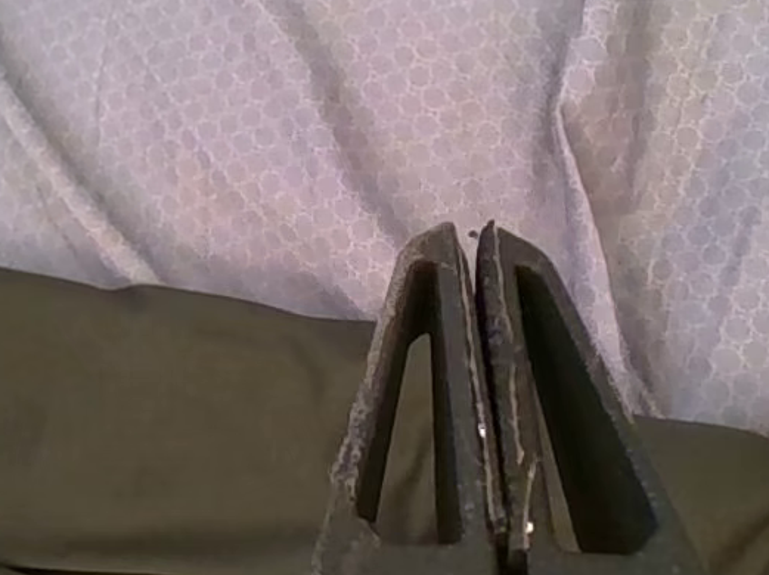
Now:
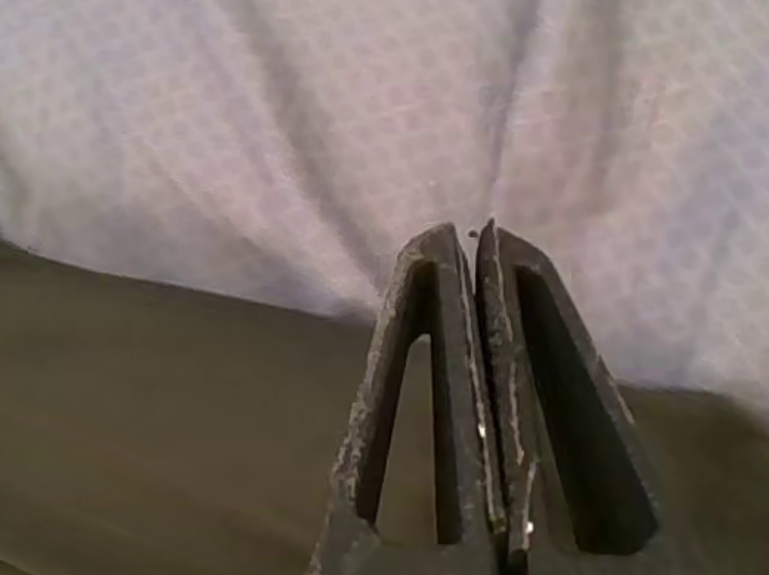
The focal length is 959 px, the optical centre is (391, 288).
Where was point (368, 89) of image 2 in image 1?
[408, 91]
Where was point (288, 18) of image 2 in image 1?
[333, 23]
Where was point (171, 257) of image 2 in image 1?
[218, 246]
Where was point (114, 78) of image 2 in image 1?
[166, 77]
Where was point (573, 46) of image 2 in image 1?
[603, 53]
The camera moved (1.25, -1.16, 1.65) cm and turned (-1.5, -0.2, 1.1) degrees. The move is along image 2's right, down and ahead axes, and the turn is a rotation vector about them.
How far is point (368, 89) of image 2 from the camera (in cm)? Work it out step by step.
Match in image 1: (408, 91)
Lens distortion: small
With the camera's turn undone = (408, 91) rotated by (1.5, 0.2, -1.1) degrees = (407, 64)
Shift in x = 407 - 368 = 39 px
Pixels from centre = 407 - 391 = 16 px
Depth = (focal length * move right - pixels from centre * move ahead) / shift = (959 * 1.25 - 16 * 1.65) / 39 = (1198.75 - 26.4) / 39 = 1172.35 / 39 = 30.1 cm
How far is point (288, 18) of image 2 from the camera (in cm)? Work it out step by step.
Match in image 1: (333, 23)
Lens distortion: small
With the camera's turn undone = (333, 23) rotated by (1.5, 0.2, -1.1) degrees = (331, -3)
Shift in x = 331 - 288 = 43 px
Pixels from centre = 331 - 391 = -60 px
Depth = (focal length * move right - pixels from centre * move ahead) / shift = (959 * 1.25 - (-60) * 1.65) / 43 = (1198.75 - (-99)) / 43 = 1297.75 / 43 = 30.2 cm
